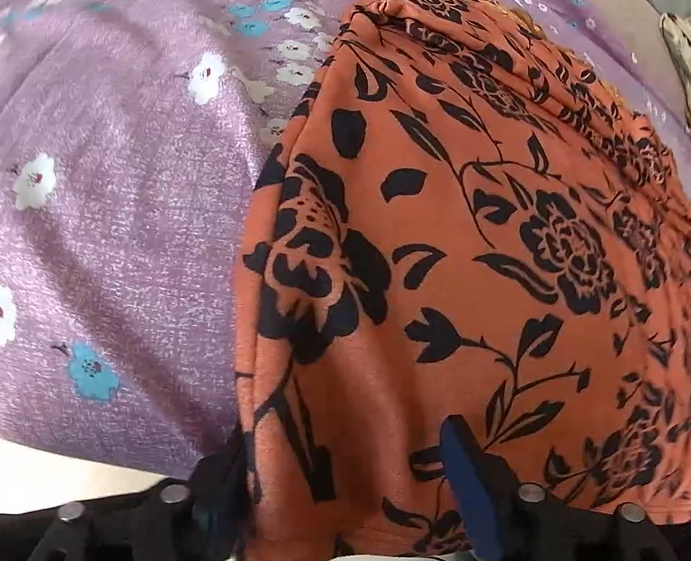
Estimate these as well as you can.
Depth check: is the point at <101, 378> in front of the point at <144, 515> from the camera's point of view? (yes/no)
no

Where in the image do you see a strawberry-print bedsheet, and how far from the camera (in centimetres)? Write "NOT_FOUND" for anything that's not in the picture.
NOT_FOUND

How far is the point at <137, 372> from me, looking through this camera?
approx. 10.1 cm

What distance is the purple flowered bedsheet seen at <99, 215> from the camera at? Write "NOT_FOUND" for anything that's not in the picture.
approx. 10.7 cm

